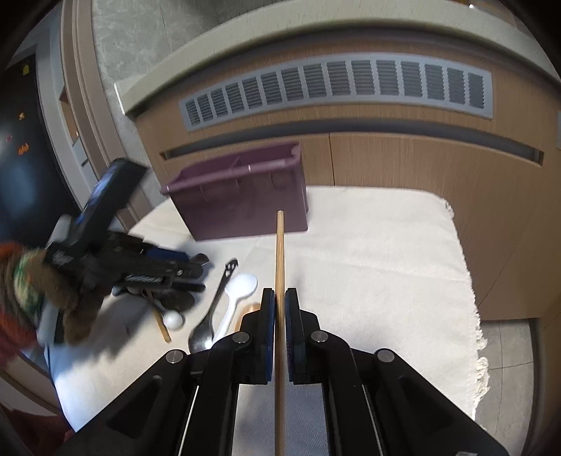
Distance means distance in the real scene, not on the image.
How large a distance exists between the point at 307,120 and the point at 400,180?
7.36 inches

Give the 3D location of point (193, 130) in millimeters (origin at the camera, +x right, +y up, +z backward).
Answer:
(-190, 237, -407)

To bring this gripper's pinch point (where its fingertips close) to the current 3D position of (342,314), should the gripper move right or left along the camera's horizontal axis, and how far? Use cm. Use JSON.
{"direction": "right", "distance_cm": 5.7}

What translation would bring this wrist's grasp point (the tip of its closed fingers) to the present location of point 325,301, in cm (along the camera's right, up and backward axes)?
(4.4, -2.5, -7.0)

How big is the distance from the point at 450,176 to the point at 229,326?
15.45 inches

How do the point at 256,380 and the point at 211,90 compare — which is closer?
the point at 256,380

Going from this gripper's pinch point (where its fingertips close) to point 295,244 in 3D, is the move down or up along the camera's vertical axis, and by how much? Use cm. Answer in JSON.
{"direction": "up", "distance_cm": 2.8}

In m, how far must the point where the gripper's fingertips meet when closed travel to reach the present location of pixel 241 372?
0.06

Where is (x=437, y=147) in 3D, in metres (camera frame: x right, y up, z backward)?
(0.249, 0.143, -0.250)

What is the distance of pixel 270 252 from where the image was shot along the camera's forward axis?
10.73 inches

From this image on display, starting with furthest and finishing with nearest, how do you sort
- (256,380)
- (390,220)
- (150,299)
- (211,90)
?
(211,90)
(390,220)
(150,299)
(256,380)

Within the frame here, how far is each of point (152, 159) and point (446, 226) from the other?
0.69 m

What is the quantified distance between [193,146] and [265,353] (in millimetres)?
493

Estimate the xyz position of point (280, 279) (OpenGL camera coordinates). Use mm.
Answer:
(1, -25, -133)

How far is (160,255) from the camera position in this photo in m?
0.22

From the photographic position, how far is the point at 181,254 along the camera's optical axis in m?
0.25

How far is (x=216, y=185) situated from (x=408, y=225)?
0.26 m

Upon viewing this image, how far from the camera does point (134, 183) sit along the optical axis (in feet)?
0.45

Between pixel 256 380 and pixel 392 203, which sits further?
pixel 392 203

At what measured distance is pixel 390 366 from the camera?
6.2 centimetres

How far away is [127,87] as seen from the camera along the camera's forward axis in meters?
0.35

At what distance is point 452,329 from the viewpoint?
0.439 feet

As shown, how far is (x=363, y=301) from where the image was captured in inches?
7.45

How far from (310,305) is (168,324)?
15.1 centimetres

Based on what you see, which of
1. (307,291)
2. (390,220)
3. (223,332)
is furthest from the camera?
(390,220)

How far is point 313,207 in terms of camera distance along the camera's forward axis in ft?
1.09

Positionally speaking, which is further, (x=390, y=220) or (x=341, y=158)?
(x=341, y=158)
